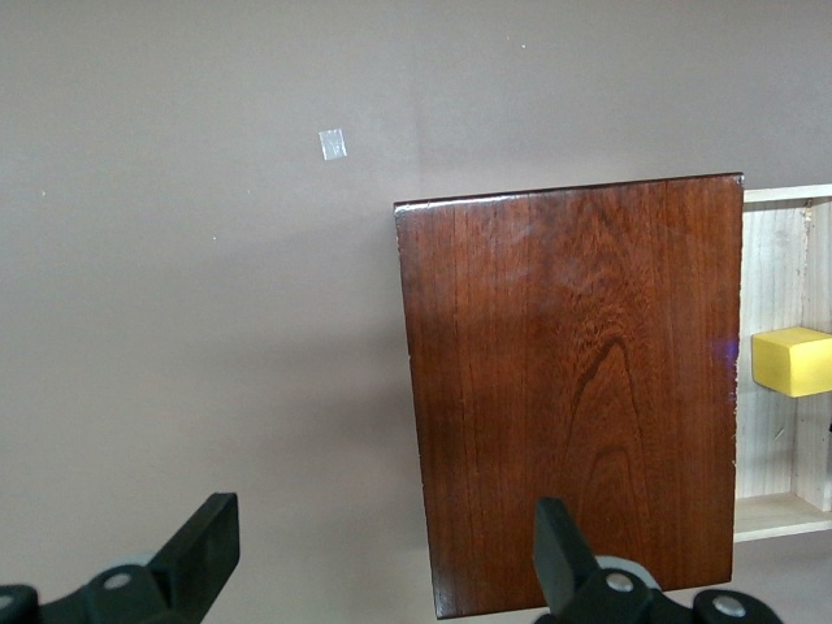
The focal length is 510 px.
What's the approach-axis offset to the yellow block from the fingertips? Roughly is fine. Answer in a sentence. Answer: In the gripper's forward direction, the gap from the tips to the yellow block measures 0.28 metres.
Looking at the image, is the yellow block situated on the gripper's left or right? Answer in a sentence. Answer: Compared with the jaws, the yellow block is off to the right.
